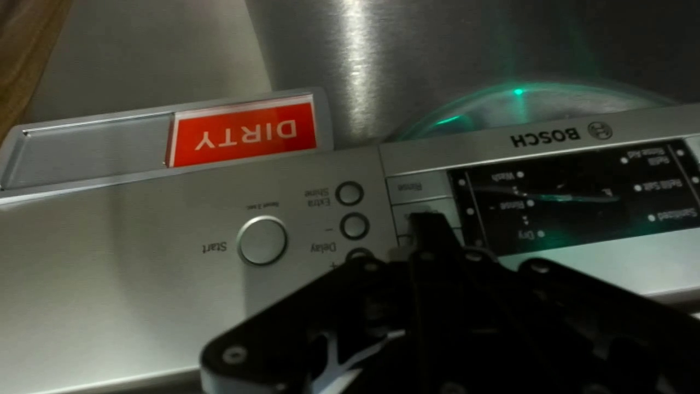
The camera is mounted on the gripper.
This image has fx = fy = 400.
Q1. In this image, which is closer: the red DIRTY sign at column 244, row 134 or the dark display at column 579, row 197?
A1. The dark display, by the look of it.

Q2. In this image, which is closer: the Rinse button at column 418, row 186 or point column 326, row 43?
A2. The Rinse button at column 418, row 186, by the look of it.

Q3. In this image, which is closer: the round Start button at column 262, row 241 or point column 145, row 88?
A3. The round Start button at column 262, row 241, by the look of it.

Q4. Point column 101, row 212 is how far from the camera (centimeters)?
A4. Depth: 19.0 cm.

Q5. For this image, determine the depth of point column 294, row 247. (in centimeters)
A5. It's 17.6 cm away.

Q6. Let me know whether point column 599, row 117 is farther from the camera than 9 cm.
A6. Yes

